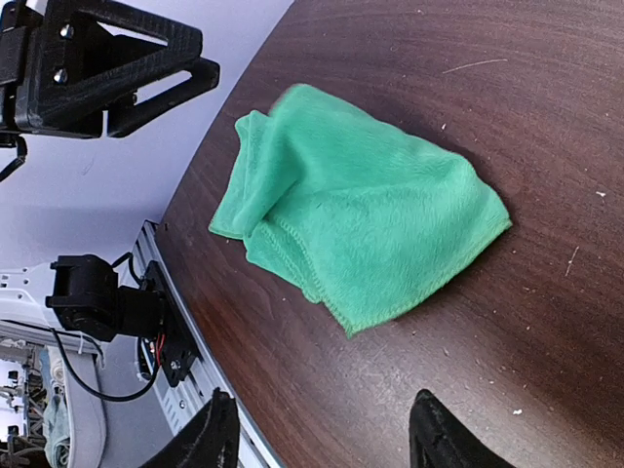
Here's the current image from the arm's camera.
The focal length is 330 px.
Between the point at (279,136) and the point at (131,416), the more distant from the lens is the point at (131,416).
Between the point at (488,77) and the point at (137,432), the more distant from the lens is the point at (137,432).
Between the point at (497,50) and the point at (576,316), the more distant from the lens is the point at (497,50).
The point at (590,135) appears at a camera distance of 15.0 centimeters.
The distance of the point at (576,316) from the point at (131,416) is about 55.8 centimeters.
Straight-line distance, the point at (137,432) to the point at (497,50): 62.5 centimeters.
